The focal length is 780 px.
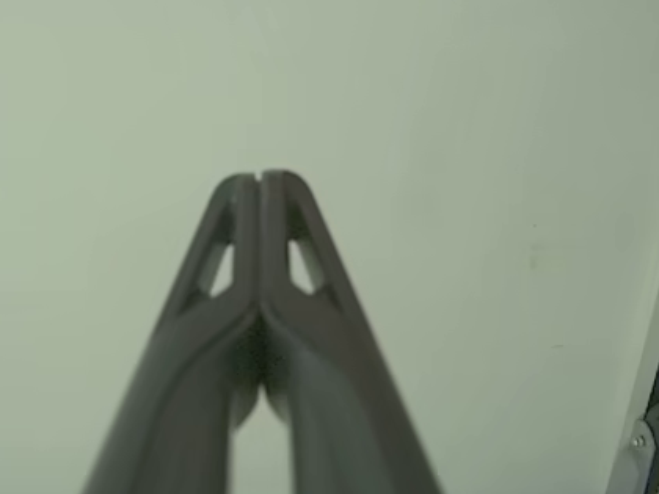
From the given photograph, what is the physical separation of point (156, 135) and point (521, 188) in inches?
13.23

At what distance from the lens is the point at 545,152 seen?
0.715 m

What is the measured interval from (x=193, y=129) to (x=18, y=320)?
0.859 ft

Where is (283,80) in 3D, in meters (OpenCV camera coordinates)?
(-0.037, -0.139, 0.635)

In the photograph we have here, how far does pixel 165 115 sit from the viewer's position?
2.085ft

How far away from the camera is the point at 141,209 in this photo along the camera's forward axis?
2.236 feet

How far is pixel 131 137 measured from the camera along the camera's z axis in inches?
25.21

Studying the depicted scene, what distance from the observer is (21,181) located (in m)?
0.647

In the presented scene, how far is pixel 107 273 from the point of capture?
2.341 ft

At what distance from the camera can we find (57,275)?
705 mm

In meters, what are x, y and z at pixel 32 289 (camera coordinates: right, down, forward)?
(-0.276, 0.041, 0.709)

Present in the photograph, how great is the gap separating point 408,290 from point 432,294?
0.95 inches

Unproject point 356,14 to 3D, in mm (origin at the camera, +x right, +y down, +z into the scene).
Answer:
(24, -187, 614)

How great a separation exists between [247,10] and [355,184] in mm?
190

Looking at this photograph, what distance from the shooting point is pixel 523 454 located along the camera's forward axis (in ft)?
3.044

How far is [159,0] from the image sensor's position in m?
0.579

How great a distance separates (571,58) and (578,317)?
282 mm
